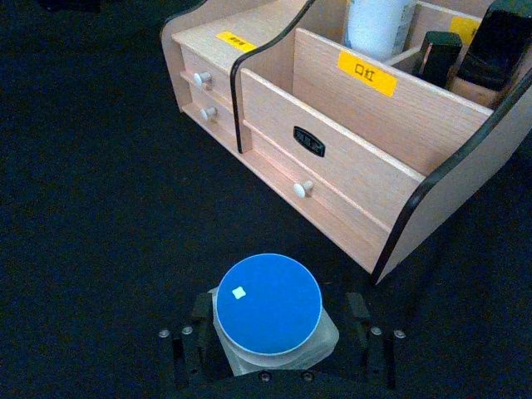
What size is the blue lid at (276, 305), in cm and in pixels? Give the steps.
True span: about 5.2 cm
Edge pixels: (217, 305), (321, 305)
Apparent span = 321 - 217 = 104 px
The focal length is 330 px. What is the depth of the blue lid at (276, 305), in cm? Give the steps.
Depth = focal length * true span / apparent span = 330 * 5.2 / 104 = 16.5 cm
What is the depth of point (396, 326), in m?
0.209
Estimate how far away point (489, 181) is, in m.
0.282
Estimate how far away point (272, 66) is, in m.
0.269
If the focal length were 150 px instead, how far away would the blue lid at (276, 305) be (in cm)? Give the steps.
Depth = focal length * true span / apparent span = 150 * 5.2 / 104 = 7.5 cm
